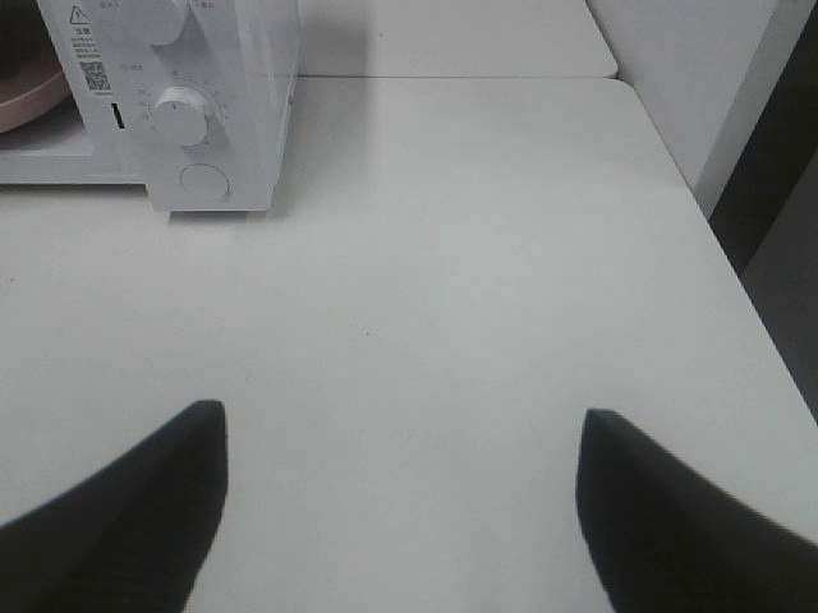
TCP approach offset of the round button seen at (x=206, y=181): 38 cm
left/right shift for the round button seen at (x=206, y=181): Left by 15 cm
